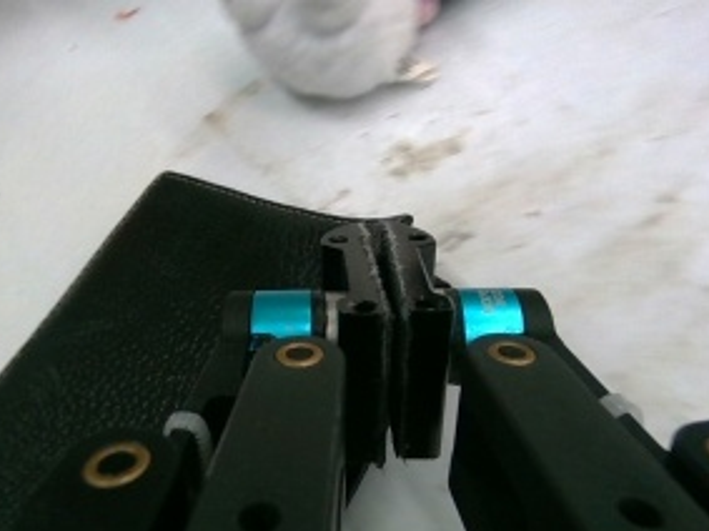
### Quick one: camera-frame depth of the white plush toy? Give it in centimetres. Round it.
15

